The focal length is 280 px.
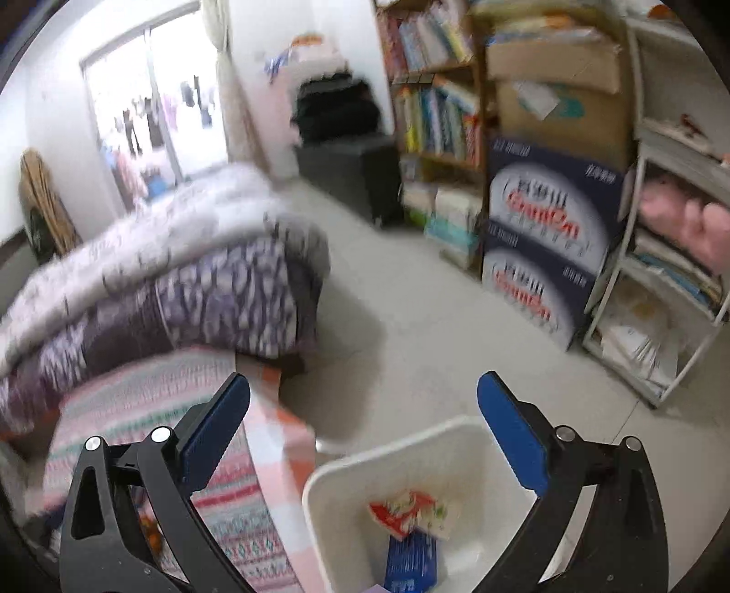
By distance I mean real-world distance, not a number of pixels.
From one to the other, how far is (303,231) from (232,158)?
6.285 feet

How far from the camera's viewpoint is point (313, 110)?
1387 mm

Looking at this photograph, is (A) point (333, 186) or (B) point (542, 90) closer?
(B) point (542, 90)

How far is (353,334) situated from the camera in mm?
791

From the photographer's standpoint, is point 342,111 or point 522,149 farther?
point 342,111

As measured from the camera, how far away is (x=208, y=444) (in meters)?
0.070

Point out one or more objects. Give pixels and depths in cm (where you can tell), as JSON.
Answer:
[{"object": "blue box", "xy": [408, 564]}, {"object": "white rack", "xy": [660, 286]}, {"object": "bin", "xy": [329, 515], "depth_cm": 25.9}]

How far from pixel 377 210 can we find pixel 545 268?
783 millimetres

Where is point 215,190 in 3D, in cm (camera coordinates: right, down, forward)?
(-57.3, -40.9, 90.6)

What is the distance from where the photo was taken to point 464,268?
0.948m

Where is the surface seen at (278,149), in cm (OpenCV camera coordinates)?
(-74.7, -128.1, 210.7)

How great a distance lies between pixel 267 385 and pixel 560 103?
83.0cm

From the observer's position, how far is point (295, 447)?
0.969ft

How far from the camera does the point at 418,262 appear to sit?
3.360ft

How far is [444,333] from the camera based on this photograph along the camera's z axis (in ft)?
2.428

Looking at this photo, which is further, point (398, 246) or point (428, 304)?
point (398, 246)

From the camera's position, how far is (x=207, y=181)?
1.228 m

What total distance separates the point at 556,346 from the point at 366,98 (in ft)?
5.521
